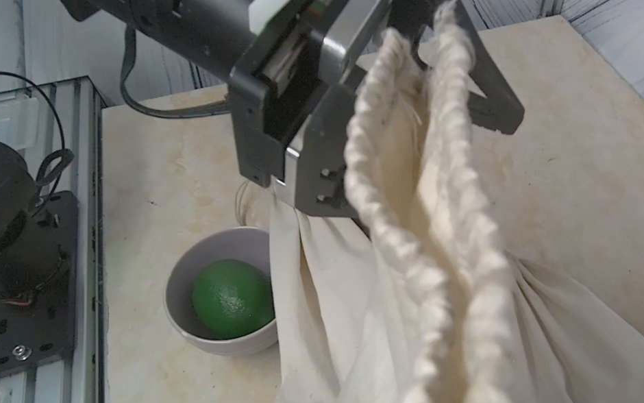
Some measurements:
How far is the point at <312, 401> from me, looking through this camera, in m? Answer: It's roughly 0.308 m from the lens.
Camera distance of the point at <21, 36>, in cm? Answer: Depth: 70.2 cm.
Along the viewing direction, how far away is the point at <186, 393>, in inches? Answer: Estimated at 16.7 in.
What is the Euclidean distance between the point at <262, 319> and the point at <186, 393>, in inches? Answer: I get 3.8 in.
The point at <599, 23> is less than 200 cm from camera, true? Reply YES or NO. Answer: YES.
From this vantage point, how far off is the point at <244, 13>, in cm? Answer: 18.2 cm or so.
